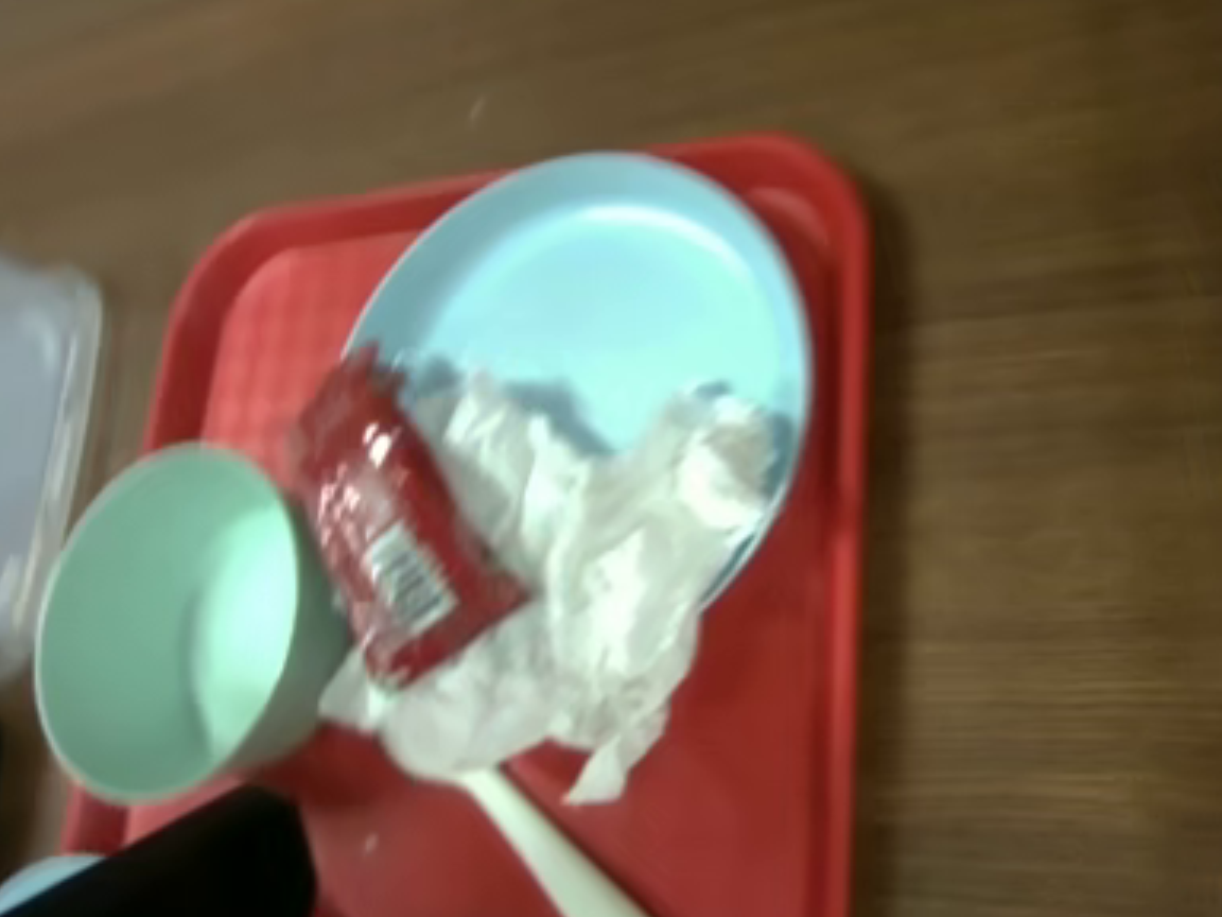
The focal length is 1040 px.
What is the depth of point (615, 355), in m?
0.362
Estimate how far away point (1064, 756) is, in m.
0.284
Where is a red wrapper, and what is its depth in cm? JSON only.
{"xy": [424, 587], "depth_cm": 32.1}
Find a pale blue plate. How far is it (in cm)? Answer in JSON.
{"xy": [593, 284], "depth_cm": 37.2}
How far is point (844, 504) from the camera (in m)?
0.306
